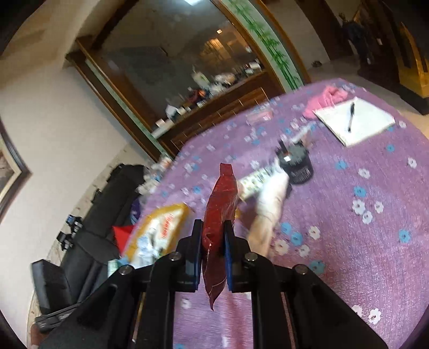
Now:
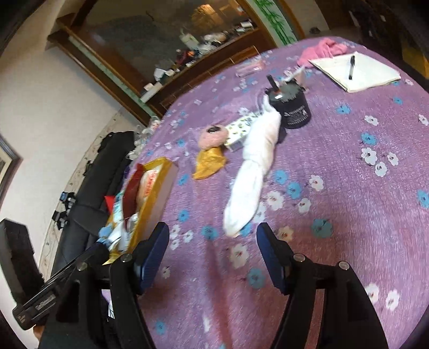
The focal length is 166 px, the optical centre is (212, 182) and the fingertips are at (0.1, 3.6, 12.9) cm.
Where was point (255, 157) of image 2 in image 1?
[266, 213]
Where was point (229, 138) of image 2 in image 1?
[244, 192]
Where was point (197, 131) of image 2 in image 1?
[212, 180]
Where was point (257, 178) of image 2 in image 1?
[268, 231]
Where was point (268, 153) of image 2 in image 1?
[277, 209]
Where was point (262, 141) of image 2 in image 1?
[273, 200]
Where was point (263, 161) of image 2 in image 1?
[273, 217]
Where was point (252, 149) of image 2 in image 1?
[264, 206]
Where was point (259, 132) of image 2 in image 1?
[270, 192]
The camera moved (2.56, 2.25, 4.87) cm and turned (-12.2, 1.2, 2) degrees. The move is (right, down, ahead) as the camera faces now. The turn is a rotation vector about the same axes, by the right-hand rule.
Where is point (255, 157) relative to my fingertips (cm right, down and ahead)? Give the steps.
Match in image 1: (266, 213)
Lens distortion: too large to triangulate
Depth by eye ≈ 19.5 cm
Right of the camera ≈ 5.2 cm
Down from the camera ≈ -3.0 cm
From the fingertips = (right, down, depth) - fingertips = (5.2, -3.0, 19.5) - (0.1, 3.6, 12.9) = (5.1, -6.6, 6.6) cm
Between the fingers? no
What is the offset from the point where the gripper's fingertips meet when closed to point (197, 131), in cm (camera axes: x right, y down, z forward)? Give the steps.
Match in image 1: (212, 180)
Lens distortion: too large to triangulate
Depth by eye ≈ 35.1 cm
Right of the camera ≈ -3.3 cm
Down from the camera ≈ -11.1 cm
From the fingertips = (right, down, depth) - fingertips = (-3.3, -11.1, 35.1) - (0.1, 3.6, 12.9) = (-3.4, -14.7, 22.2) cm
Between the fingers? no
